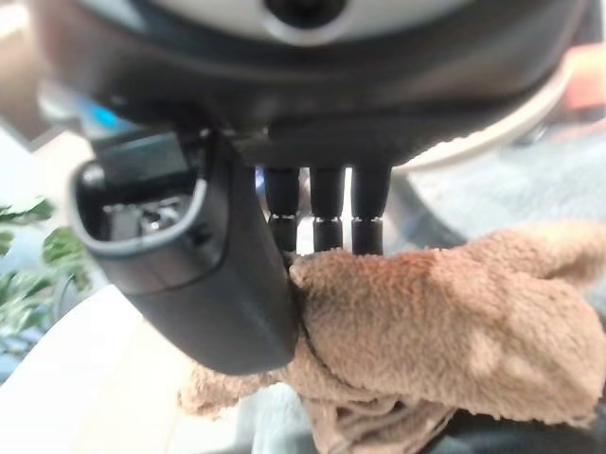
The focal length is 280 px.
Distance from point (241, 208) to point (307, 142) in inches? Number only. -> 0.8
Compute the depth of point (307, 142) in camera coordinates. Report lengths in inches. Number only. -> 2.4
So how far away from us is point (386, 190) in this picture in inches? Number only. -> 4.7
